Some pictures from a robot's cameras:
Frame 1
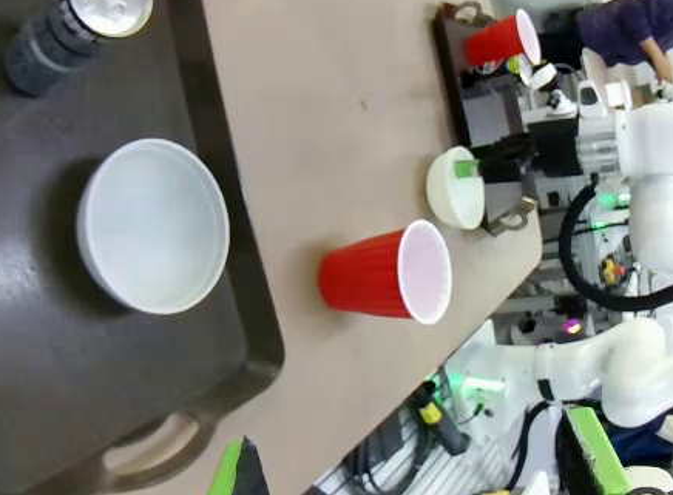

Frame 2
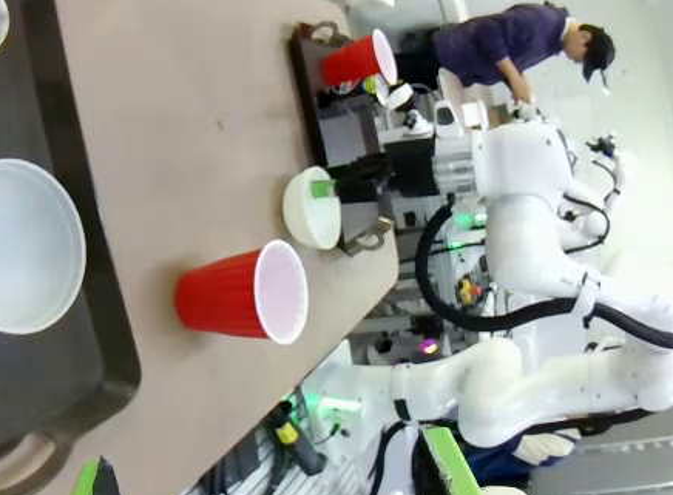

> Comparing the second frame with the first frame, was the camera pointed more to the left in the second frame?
no
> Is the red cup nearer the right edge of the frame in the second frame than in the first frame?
no
